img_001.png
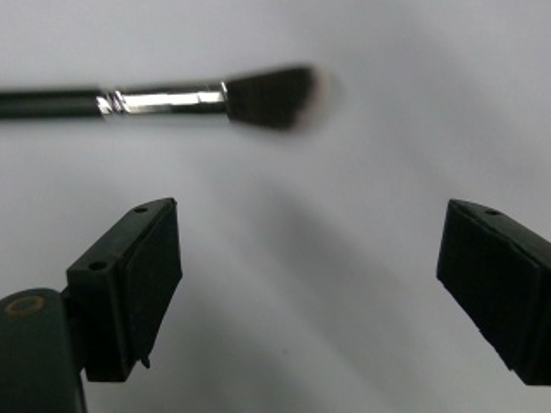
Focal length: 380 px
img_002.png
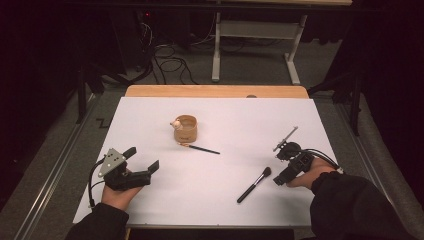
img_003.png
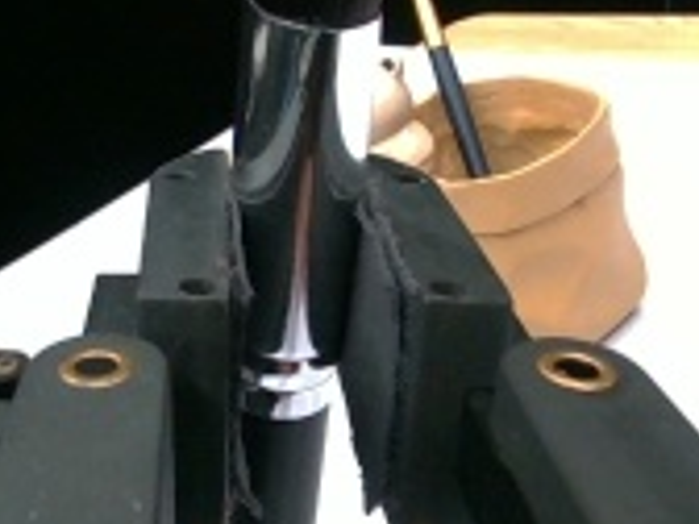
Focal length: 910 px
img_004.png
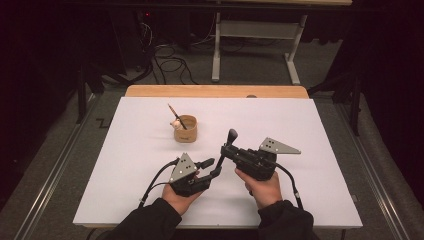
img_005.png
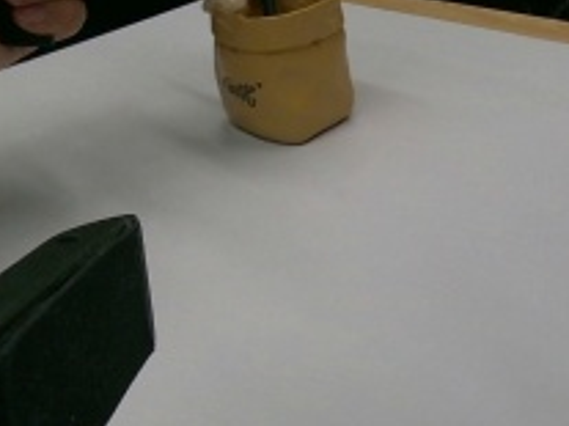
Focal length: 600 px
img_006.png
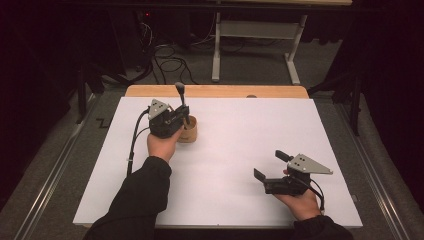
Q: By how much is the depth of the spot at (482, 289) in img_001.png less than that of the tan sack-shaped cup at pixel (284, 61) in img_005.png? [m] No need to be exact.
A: 0.24 metres
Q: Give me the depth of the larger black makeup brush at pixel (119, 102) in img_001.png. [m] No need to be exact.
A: 0.13 metres
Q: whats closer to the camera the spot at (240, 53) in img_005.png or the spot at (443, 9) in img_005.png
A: the spot at (240, 53) in img_005.png
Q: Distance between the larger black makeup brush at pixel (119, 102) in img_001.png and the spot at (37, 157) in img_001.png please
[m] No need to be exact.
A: 0.04 metres
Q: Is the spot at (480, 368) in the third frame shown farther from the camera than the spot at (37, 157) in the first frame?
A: no
